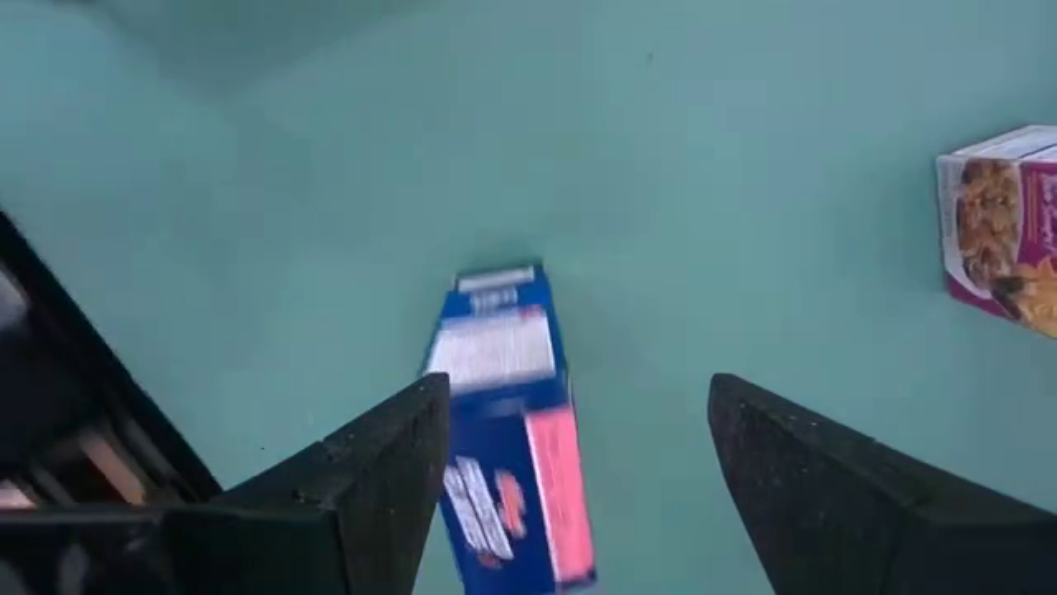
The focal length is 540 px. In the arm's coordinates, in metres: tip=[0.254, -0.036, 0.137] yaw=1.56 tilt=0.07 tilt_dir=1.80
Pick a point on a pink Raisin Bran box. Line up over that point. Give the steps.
Pink Raisin Bran box: pixel (996, 174)
Spot straight below the gripper: (534, 243)
Gap right in the image ≈ 0.182 m
Gap up in the image ≈ 0.034 m
Image right, in the arm's axes = (cos(yaw), sin(yaw)) = (cos(1.56), sin(1.56)) = (0.011, 1.000)
Image up, in the arm's axes = (-sin(yaw), cos(yaw)) = (-1.000, 0.011)
Move = gap right · image right + gap up · image up = 0.182 · (0.011, 1.000) + 0.034 · (-1.000, 0.011) = (-0.032, 0.182) m
Goal = tip + move = (0.254, -0.036) + (-0.032, 0.182) = (0.222, 0.146) m
Distance to move = √((-0.032)² + 0.182²) = 0.185 m
Already lined up (within 0.02 m)? 0.185 ≥ 0.02, so no
